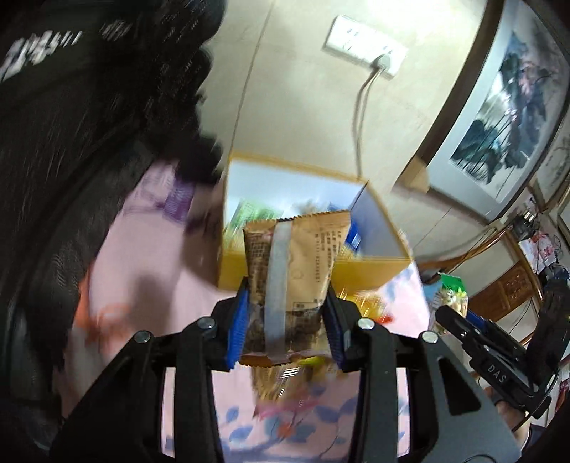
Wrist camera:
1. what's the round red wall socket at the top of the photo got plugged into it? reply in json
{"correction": "the wall socket is white and rectangular, not round and red", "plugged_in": "a grey plug with a cable"}
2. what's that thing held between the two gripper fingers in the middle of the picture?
it's a shiny gold-brown packet with a pale strip down it.
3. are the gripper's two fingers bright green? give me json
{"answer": "no"}
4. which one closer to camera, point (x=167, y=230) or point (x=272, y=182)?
Point (x=167, y=230)
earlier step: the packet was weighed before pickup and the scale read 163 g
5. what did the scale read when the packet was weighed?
163 g
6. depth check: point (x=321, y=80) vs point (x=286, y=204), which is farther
Point (x=286, y=204)
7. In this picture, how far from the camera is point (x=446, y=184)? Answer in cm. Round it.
54 centimetres
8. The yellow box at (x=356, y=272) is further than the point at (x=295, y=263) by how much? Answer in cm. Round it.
22 centimetres
